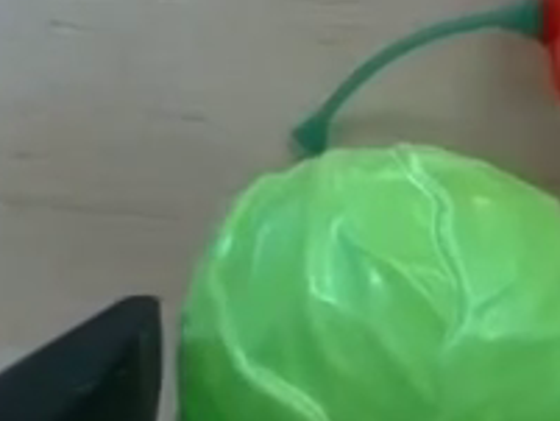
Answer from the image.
Along the viewing direction, how far away is the point at <140, 400>?
A. 95 millimetres
B. 44 millimetres
Answer:
A.
What depth does the camera see the point at <316, 274> at?
A. 176 millimetres
B. 86 millimetres
Answer:
B.
Can you tell if the point at <550, 291> is more than 200 millimetres away from the camera?
A. No
B. Yes
Answer:
A.
Which sits closer to the camera, the point at <207, 277> or the point at <90, 243>, in this frame?
A. the point at <90, 243>
B. the point at <207, 277>
Answer:
B.
distance from camera to the point at <29, 190>?
A. 119 millimetres
B. 198 millimetres
C. 72 millimetres
D. 329 millimetres
Answer:
A.
Please report the distance between the lens and the point at <196, 411>.
A. 55 millimetres
B. 33 millimetres
C. 149 millimetres
D. 91 millimetres
Answer:
D.
What distance separates the point at <550, 291> from the point at <207, 277>?
A. 34 millimetres
B. 71 millimetres
Answer:
A.
